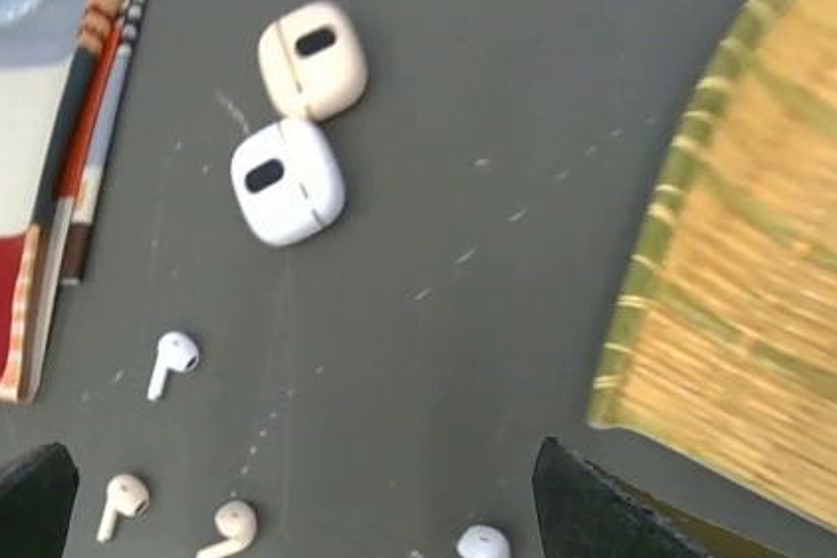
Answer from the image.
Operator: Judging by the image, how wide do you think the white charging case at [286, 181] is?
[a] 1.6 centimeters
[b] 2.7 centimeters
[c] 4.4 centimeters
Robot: [c]
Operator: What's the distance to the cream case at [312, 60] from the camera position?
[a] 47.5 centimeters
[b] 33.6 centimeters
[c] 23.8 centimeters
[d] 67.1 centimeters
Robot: [b]
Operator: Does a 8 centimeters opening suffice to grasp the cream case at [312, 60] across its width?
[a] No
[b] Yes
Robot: [b]
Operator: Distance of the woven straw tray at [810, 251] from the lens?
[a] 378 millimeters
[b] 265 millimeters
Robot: [b]
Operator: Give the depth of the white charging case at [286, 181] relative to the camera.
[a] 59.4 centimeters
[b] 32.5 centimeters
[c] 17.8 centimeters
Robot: [b]
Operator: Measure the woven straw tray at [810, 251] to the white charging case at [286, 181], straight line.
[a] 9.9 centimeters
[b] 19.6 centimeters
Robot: [b]
